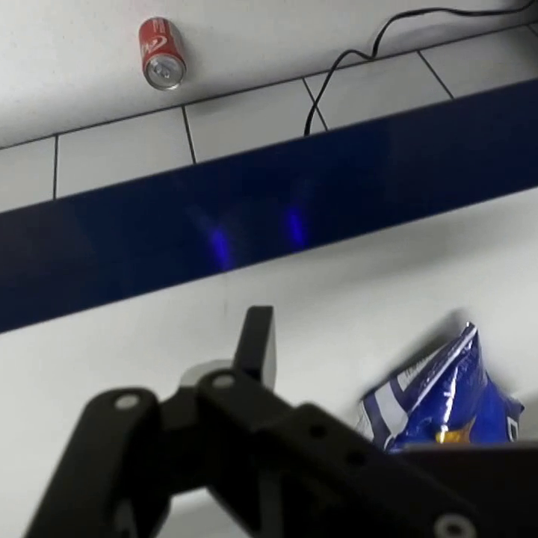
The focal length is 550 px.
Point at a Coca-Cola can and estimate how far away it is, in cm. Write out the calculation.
Pixel: (162, 57)
Edges: (141, 56), (182, 51)
Span in the image = √((182 − 141)² + (56 − 51)²) = 41 px
Actual span ≈ 5.6 cm
Distance = focal length × actual span / span in the image = 550 × 5.6 / 41 = 75.1 cm
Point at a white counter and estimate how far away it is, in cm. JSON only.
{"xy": [23, 60], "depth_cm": 76.8}
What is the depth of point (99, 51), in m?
0.783
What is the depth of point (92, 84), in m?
0.816
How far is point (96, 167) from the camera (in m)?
0.790
